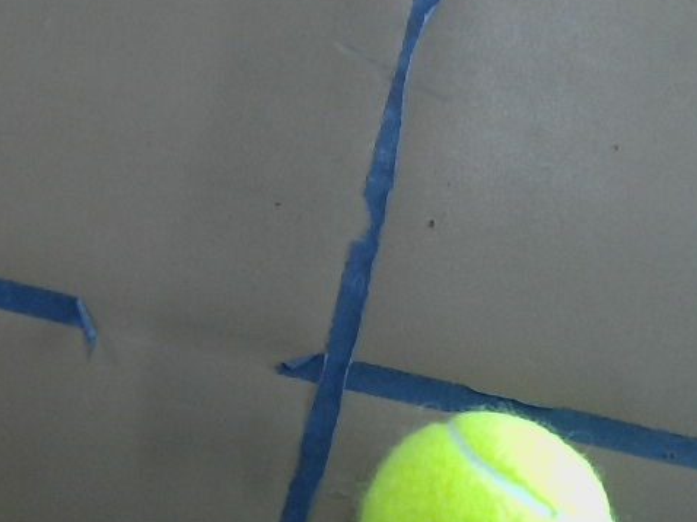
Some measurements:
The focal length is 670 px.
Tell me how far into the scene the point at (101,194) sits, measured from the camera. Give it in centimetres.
24.9 cm
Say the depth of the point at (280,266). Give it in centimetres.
23.9 cm
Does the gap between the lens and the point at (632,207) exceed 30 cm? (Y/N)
N
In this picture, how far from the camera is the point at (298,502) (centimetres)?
22.0 cm
